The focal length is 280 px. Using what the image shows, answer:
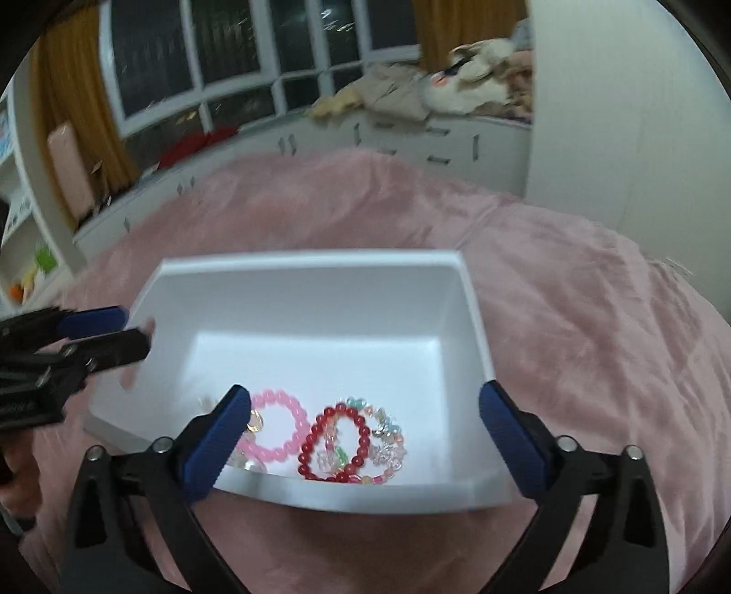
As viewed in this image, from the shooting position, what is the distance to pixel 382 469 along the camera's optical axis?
19.4 centimetres

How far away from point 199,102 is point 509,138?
6.649 feet

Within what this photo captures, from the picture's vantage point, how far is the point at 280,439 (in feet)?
0.700

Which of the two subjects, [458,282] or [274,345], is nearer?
[458,282]

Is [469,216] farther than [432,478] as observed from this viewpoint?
Yes

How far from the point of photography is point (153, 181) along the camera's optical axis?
3.455 feet

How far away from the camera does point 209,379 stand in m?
0.255

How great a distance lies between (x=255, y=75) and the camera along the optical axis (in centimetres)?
155.8

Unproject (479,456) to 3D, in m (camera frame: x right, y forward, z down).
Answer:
(0.069, 0.143, 0.093)

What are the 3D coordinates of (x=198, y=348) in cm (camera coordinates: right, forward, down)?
(-19.5, 28.2, 5.2)

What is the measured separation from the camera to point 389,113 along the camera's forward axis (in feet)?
4.067

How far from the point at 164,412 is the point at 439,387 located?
27.6cm

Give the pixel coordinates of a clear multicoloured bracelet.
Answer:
(389, 439)

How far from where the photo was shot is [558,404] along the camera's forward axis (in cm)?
19.1

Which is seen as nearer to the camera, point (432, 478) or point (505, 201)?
point (432, 478)

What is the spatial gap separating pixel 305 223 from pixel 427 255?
28.1 centimetres

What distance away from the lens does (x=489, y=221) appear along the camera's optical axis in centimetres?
39.8

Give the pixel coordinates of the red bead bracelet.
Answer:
[336, 441]

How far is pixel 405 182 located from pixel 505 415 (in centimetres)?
53.7
